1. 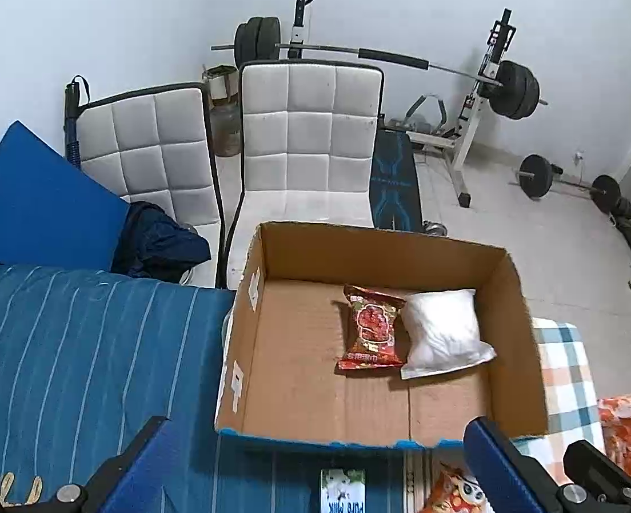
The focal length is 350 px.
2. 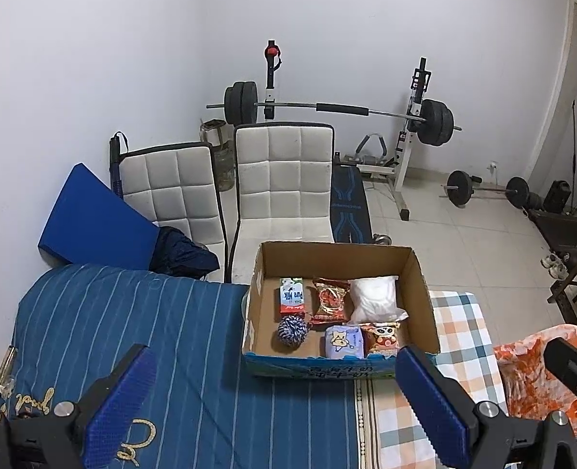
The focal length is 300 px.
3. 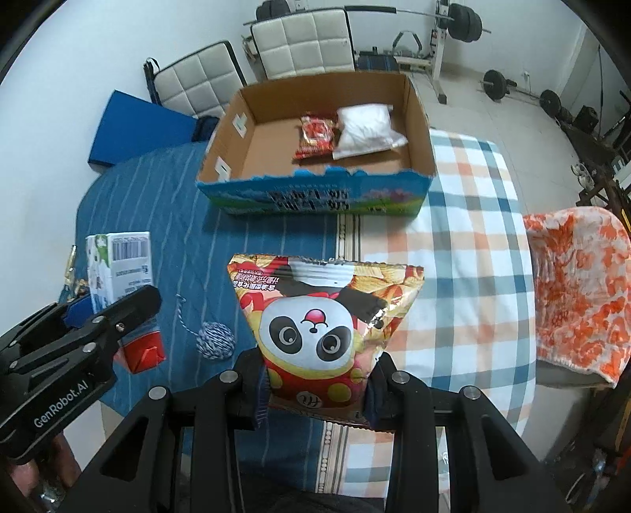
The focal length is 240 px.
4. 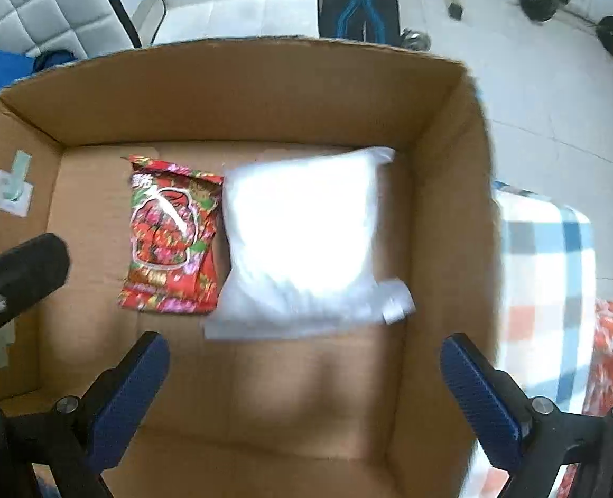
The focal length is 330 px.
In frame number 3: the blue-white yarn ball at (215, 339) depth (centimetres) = 32.5
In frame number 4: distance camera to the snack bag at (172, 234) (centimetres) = 19.4
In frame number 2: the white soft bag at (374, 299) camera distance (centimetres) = 55.3
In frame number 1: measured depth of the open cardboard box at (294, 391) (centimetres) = 39.9
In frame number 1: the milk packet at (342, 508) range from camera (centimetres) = 29.7
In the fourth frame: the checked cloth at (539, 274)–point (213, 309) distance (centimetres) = 24.1
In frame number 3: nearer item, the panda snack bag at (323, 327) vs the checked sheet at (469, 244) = panda snack bag
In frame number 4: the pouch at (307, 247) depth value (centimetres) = 17.6
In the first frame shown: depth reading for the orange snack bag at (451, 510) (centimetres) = 29.7
